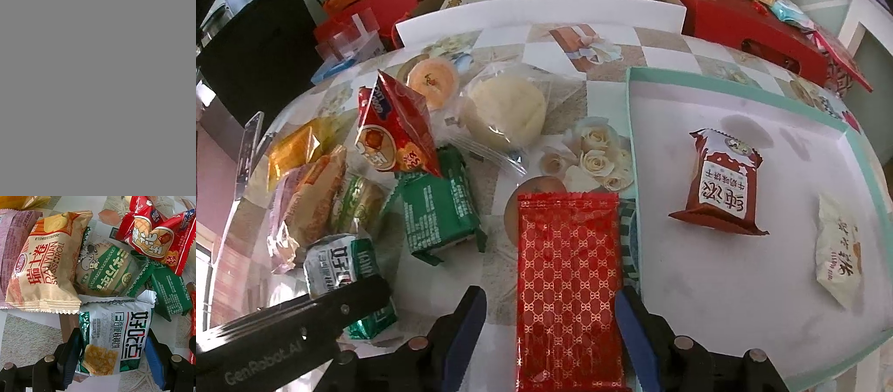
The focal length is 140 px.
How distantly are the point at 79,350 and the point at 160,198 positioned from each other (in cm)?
26.8

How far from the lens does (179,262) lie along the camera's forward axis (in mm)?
122

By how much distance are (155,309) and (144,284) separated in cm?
2.8

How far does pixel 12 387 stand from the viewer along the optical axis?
0.05 meters

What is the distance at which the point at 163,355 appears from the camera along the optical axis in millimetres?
79

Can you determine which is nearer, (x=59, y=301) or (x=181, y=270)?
(x=59, y=301)

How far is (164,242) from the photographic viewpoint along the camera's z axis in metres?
0.11

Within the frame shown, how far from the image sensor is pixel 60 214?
111 millimetres

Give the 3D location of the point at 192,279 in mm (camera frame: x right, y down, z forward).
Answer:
(135, -21, 172)

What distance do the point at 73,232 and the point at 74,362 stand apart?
0.10 metres

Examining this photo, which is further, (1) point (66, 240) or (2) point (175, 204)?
(2) point (175, 204)

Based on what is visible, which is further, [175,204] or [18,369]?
[175,204]

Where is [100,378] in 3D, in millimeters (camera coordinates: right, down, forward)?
(1, 82, 122)

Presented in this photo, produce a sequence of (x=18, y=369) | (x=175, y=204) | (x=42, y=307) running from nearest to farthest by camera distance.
(x=18, y=369)
(x=42, y=307)
(x=175, y=204)

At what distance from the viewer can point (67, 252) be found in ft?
0.33

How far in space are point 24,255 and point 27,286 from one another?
0.02 metres

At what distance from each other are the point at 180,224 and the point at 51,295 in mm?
113

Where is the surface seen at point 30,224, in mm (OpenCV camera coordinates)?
(-64, -64, 111)

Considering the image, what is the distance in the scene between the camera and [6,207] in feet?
0.38

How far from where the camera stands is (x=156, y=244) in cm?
10.8

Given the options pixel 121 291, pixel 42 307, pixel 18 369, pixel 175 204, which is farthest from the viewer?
pixel 175 204

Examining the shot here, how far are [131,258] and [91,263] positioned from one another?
37 mm

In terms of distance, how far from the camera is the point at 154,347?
0.09 meters
